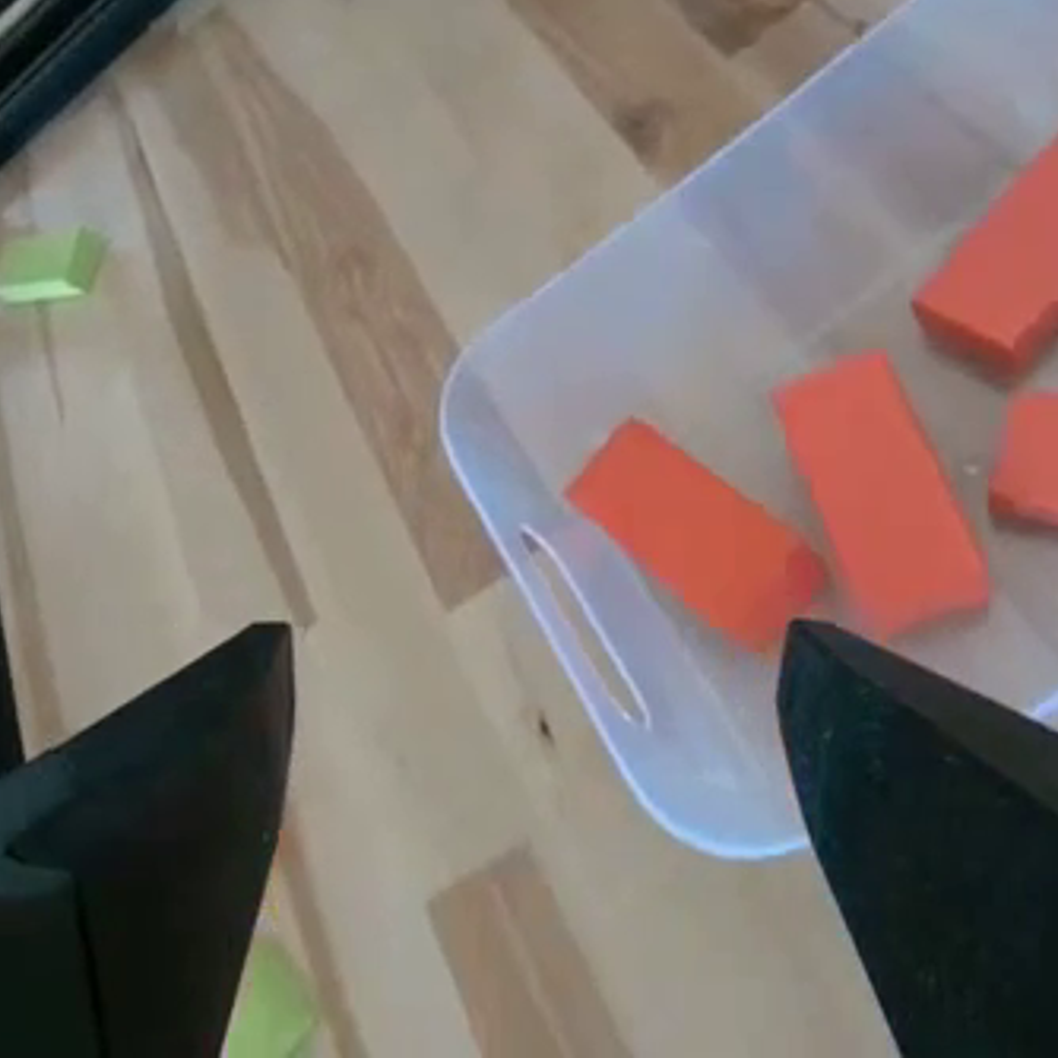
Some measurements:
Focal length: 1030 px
(1) Would you mind estimating how wide the block @ column 898, row 533 is?
A: 59 millimeters
B: 121 millimeters
C: 29 millimeters
Solution: C
(2) Work out which of the light green cube @ column 45, row 267 and the block @ column 898, row 533 is closer to the camera.
A: the block
B: the light green cube
Solution: A
(3) Give me the longest visible dimension of the block @ column 898, row 533.
A: 31 millimeters
B: 141 millimeters
C: 66 millimeters
D: 302 millimeters
Solution: C
